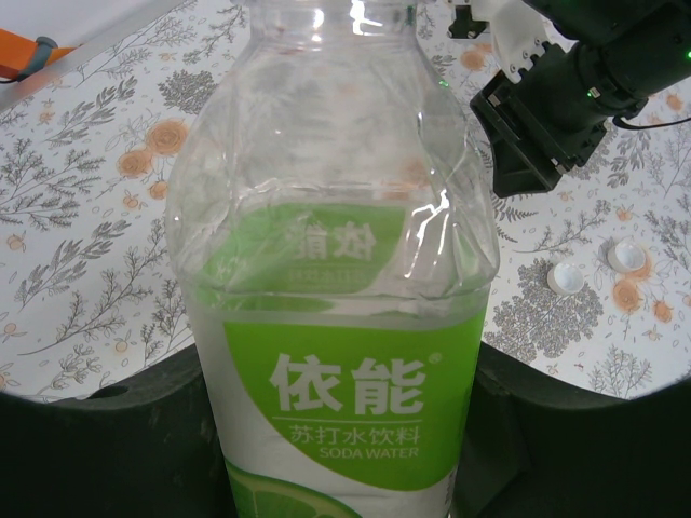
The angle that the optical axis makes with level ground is 69 degrees.
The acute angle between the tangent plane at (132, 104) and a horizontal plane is 0 degrees.
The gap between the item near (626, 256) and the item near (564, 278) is 36 mm.
